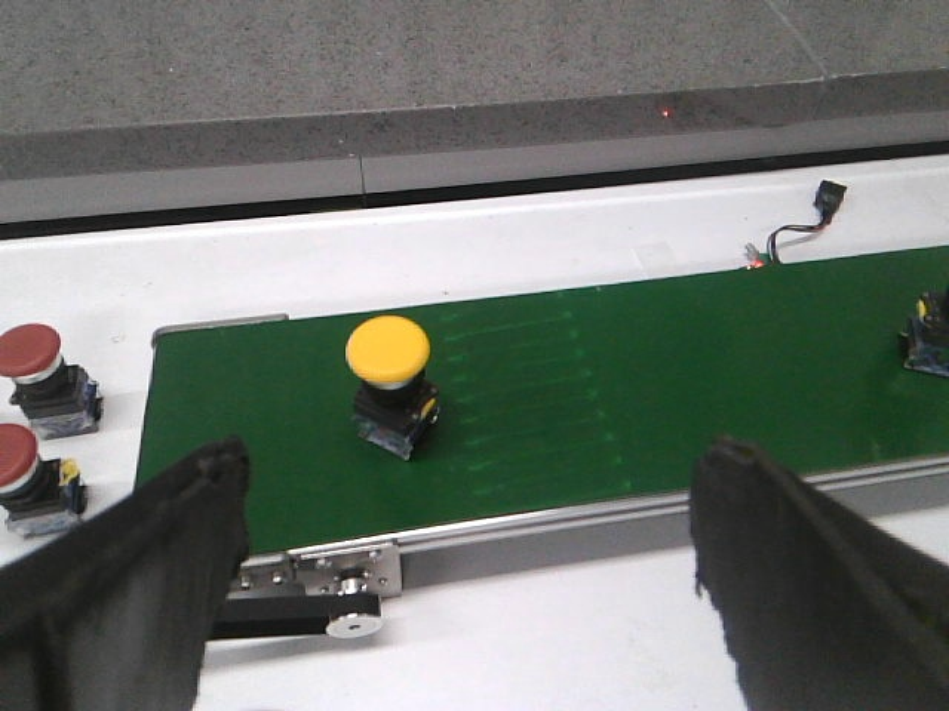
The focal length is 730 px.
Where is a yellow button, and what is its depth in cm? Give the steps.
Position in the image: (387, 348)
Edges: (346, 350), (429, 350)
Span in the image = 429 - 346 = 83 px
True span: about 3.8 cm
Distance from the camera = focal length * true span / span in the image = 730 * 3.8 / 83 = 33.4 cm
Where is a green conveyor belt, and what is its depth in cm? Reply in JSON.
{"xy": [584, 396], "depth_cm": 40.7}
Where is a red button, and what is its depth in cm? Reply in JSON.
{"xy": [31, 344], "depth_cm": 41.2}
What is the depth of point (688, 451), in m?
0.39
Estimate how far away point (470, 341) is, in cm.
42.9
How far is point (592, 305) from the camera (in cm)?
44.9
